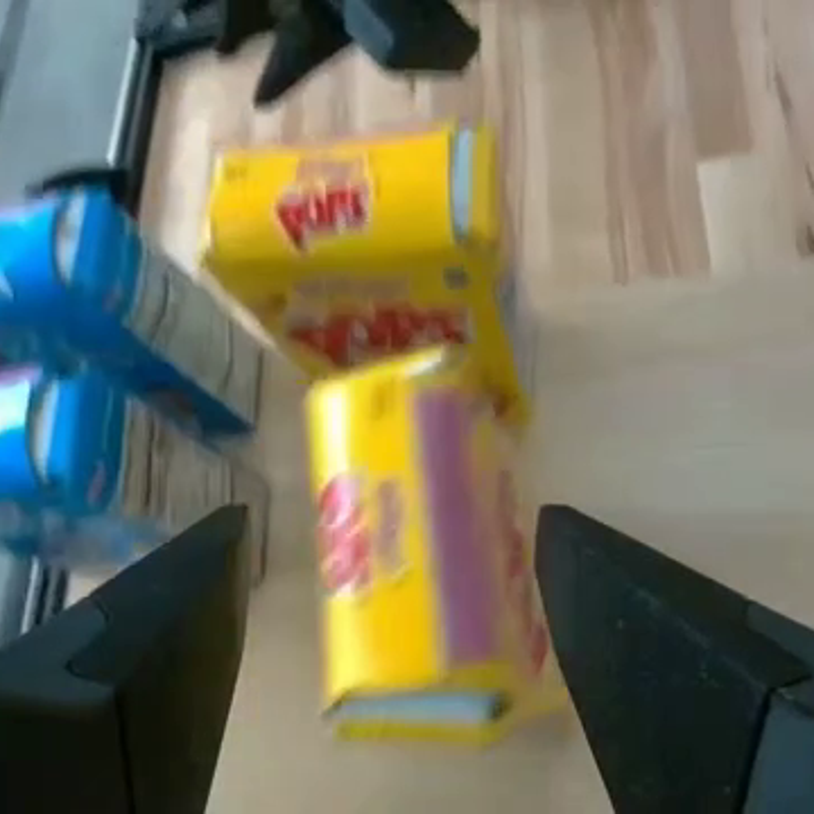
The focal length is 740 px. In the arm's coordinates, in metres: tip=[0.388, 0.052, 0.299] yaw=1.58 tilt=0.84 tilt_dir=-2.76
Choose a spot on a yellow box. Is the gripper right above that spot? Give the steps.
Yellow box: at (412, 557)
Where the gripper would land: (485, 602)
Error right in the picture ≈ -0.015 m
Error up in the picture ≈ 0.009 m
Picture right, in the arm's axes = (cos(yaw), sin(yaw)) = (cos(1.58), sin(1.58)) = (-0.009, 1.000)
Picture up, in the arm's axes = (-sin(yaw), cos(yaw)) = (-1.000, -0.009)
Move = error right · picture right + error up · picture up = -0.015 · (-0.009, 1.000) + 0.009 · (-1.000, -0.009) = (-0.009, -0.015) m
New position = tip + move = (0.388, 0.052) + (-0.009, -0.015) = (0.379, 0.037) m
Distance to move = √((-0.009)² + (-0.015)²) = 0.017 m
Lined up (within 0.02 m)? 0.017 < 0.02, so yes
